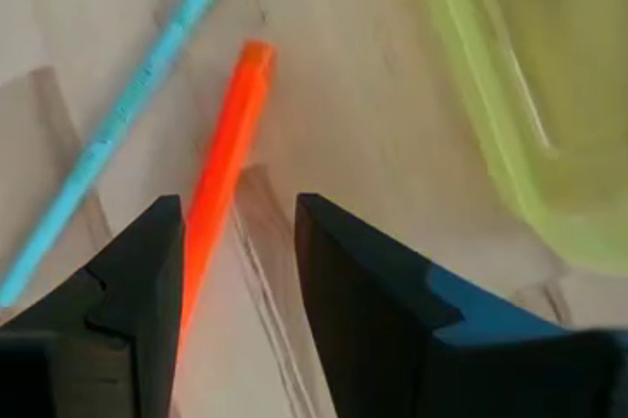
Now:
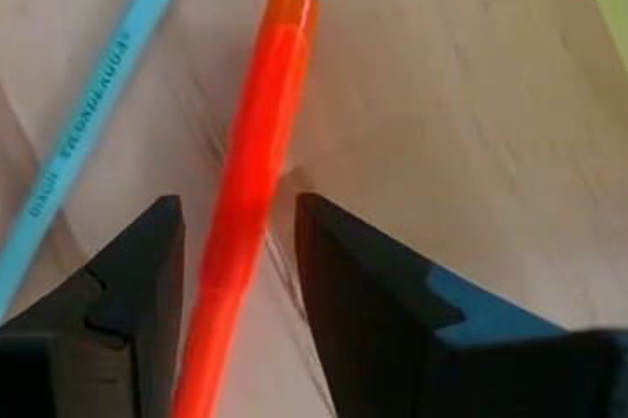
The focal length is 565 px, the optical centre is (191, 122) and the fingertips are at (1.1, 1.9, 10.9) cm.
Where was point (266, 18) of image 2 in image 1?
[243, 63]
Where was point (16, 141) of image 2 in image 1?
[68, 133]
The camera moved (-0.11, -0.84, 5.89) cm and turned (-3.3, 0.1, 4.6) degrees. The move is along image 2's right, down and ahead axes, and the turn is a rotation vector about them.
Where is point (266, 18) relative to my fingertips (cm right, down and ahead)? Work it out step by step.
In image 1: (243, 63)
Lens distortion: small
Corrected for the turn = (243, 63) rotated by (3.3, -0.1, -4.6) degrees = (236, 26)
Parallax in x = 236 - 266 = -30 px
Pixels from centre = 236 - 191 = 45 px
Depth = (focal length * move right - pixels from centre * move ahead) / parallax = (565 * (-0.11) - 45 * 5.89) / (-30) = (-62.15 - 265.05) / (-30) = -327.2 / (-30) = 10.9 cm
Right of the camera = (x - centre x) * depth / focal length = (266 - 191) * 10.9 / 565 = 1.4 cm
Down from the camera = (y - centre y) * depth / focal length = (18 - 122) * 10.9 / 565 = -2.0 cm
Offset = (right, down, depth) - fingertips = (1.4, -2.0, 10.9) - (1.1, 1.9, 10.9) = (0.3, -3.9, 0.0) cm
Is that point where the fingertips would close? no
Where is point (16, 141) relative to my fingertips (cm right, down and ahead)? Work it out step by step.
In image 1: (68, 133)
Lens distortion: small
Corrected for the turn = (68, 133) rotated by (3.3, -0.1, -4.6) degrees = (67, 110)
Parallax in x = 67 - 16 = 51 px
Pixels from centre = 67 - 191 = -124 px
Depth = (focal length * move right - pixels from centre * move ahead) / parallax = (565 * (-0.11) - (-124) * 5.89) / 51 = (-62.15 - (-730.36)) / 51 = 668.21 / 51 = 13.1 cm
Right of the camera = (x - centre x) * depth / focal length = (16 - 191) * 13.1 / 565 = -4.1 cm
Down from the camera = (y - centre y) * depth / focal length = (141 - 122) * 13.1 / 565 = 0.4 cm
Offset = (right, down, depth) - fingertips = (-4.1, 0.4, 13.1) - (1.1, 1.9, 10.9) = (-5.2, -1.5, 2.2) cm
Is that point where the fingertips would close? no
